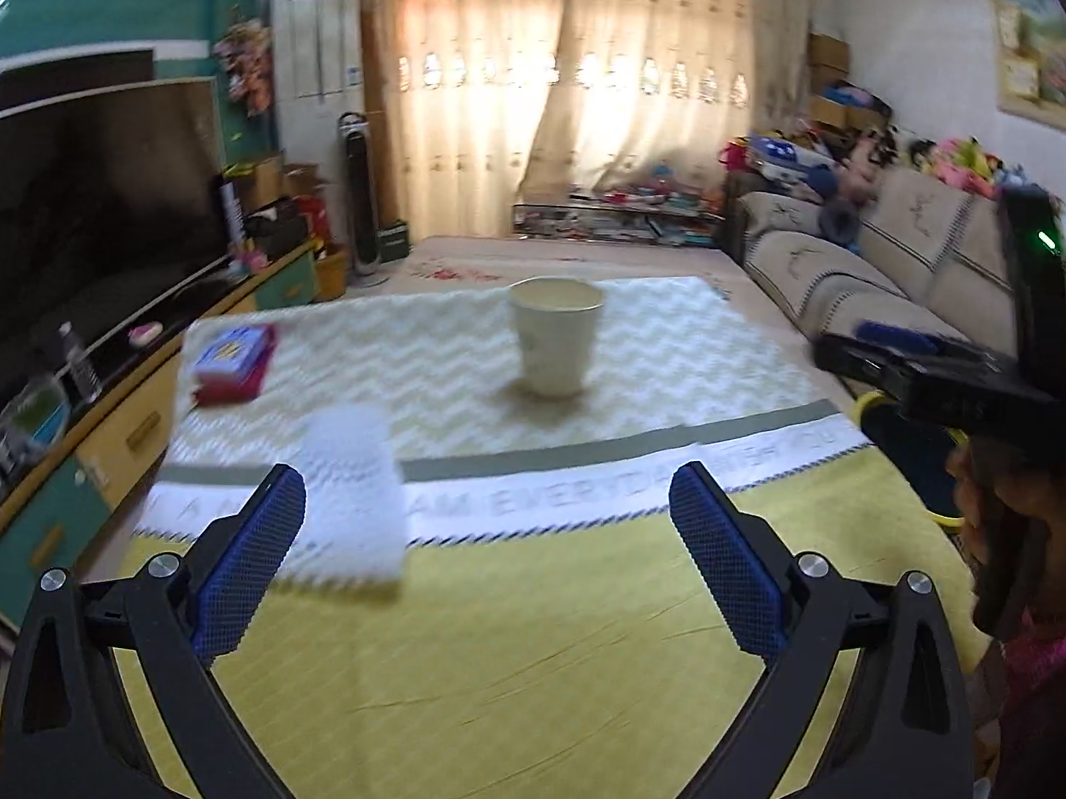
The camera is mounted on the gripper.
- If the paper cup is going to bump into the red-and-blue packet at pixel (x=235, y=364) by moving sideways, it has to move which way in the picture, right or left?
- left
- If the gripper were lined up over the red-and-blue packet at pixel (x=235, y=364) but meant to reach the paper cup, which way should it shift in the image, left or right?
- right
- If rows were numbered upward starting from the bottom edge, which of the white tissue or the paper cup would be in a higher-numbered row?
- the paper cup
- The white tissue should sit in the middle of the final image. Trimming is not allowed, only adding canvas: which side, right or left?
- left
